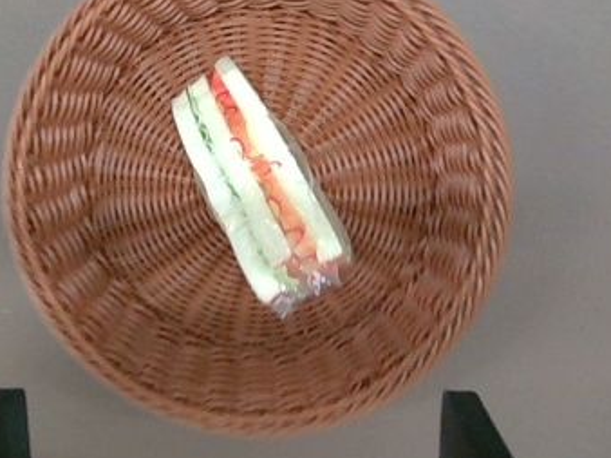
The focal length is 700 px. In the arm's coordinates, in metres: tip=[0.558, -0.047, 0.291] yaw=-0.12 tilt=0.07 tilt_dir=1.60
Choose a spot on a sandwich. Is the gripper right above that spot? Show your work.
Sandwich: at (257, 187)
Where the gripper would land: (269, 248)
Gap right in the picture ≈ -0.006 m
Gap up in the picture ≈ 0.027 m
Picture right, in the arm's axes = (cos(yaw), sin(yaw)) = (cos(-0.12), sin(-0.12)) = (0.993, -0.120)
Picture up, in the arm's axes = (-sin(yaw), cos(yaw)) = (0.120, 0.993)
Move = gap right × picture right + gap up × picture up = -0.006 × (0.993, -0.120) + 0.027 × (0.120, 0.993) = (-0.003, 0.028) m
Goal = tip + move = (0.558, -0.047) + (-0.003, 0.028) = (0.555, -0.019) m
Length of the move = √((-0.003)² + 0.028²) = 0.028 m
Lined up (within 0.02 m)? 0.028 ≥ 0.02, so no
